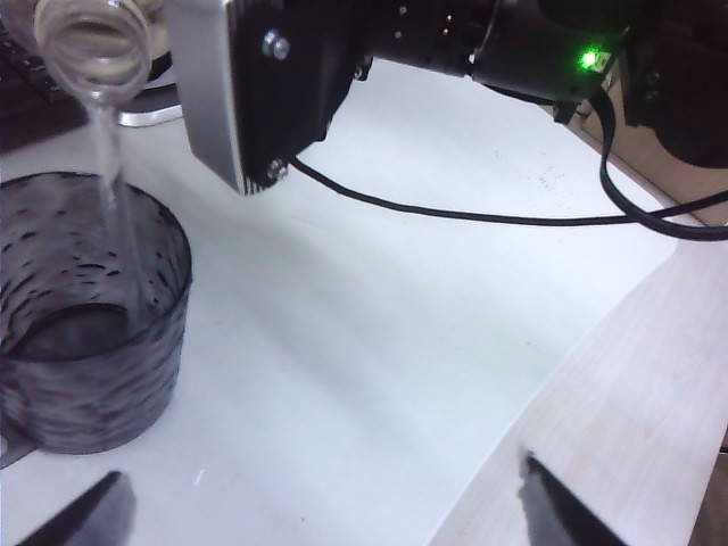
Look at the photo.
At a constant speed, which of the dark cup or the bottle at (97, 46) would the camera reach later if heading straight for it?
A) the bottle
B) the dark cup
B
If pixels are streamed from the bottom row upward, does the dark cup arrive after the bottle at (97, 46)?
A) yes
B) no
B
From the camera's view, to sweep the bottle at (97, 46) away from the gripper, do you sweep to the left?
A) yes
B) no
A
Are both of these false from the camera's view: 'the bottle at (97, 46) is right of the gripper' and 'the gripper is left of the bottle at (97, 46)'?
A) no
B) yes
B
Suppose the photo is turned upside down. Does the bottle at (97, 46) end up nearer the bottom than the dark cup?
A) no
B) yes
B
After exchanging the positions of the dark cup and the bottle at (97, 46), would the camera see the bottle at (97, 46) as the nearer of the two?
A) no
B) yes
A
